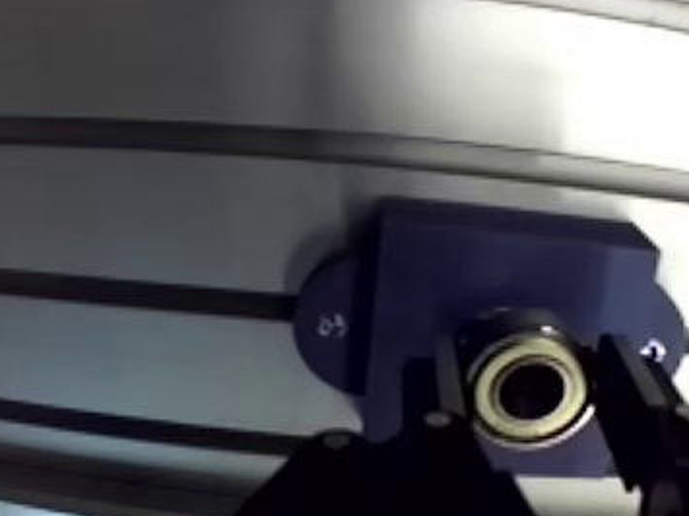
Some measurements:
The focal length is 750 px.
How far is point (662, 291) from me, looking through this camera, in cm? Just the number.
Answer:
21.0
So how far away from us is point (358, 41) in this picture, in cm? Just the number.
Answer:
19.5
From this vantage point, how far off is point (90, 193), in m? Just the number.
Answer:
0.215
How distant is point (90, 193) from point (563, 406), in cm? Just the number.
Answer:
14.7
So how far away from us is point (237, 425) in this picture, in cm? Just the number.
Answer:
23.9
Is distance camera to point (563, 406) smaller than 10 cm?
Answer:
no
